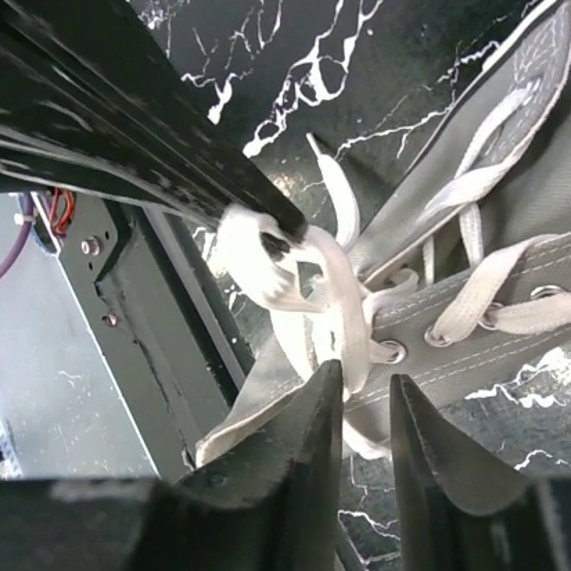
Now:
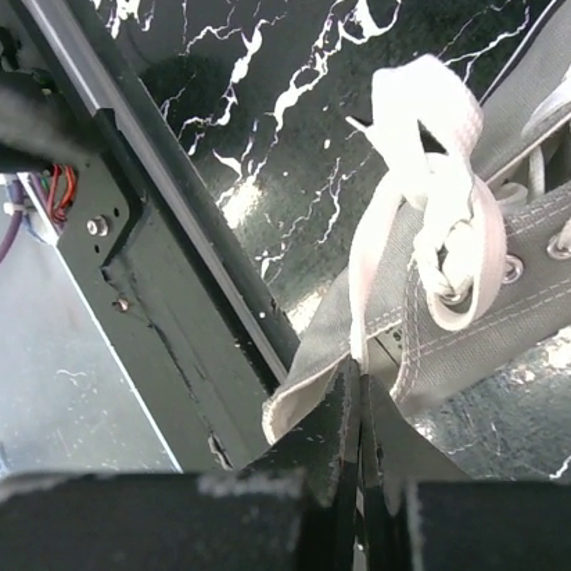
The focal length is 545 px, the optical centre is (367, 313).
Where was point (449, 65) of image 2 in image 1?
[387, 135]
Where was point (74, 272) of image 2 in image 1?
[72, 283]
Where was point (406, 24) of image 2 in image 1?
[353, 92]
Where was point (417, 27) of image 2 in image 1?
[362, 96]
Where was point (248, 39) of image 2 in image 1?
[220, 89]
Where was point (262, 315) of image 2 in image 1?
[234, 340]
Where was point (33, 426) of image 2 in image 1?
[38, 419]
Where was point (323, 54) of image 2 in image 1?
[282, 111]
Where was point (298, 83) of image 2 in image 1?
[261, 135]
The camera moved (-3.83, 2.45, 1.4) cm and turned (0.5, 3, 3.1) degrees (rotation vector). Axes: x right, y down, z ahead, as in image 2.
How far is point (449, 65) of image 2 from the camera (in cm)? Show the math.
Match in image 1: (387, 135)
Lens distortion: small
Corrected for the turn = (387, 135) rotated by (-0.5, -3, -3.1) degrees = (349, 140)
Disparity in x = 349 - 449 = -100 px
Pixels from centre = 349 - 367 = -18 px
Depth = (focal length * move right - pixels from centre * move ahead) / disparity = (545 * (-3.83) - (-18) * 1.4) / (-100) = (-2087.35 - (-25.2)) / (-100) = -2062.15 / (-100) = 20.6 cm
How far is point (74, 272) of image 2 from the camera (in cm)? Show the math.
Match in image 1: (72, 283)
Lens distortion: small
Corrected for the turn = (72, 283) rotated by (-0.5, -3, -3.1) degrees = (33, 304)
Disparity in x = 33 - 74 = -41 px
Pixels from centre = 33 - 367 = -334 px
Depth = (focal length * move right - pixels from centre * move ahead) / disparity = (545 * (-3.83) - (-334) * 1.4) / (-41) = (-2087.35 - (-467.6)) / (-41) = -1619.75 / (-41) = 39.5 cm
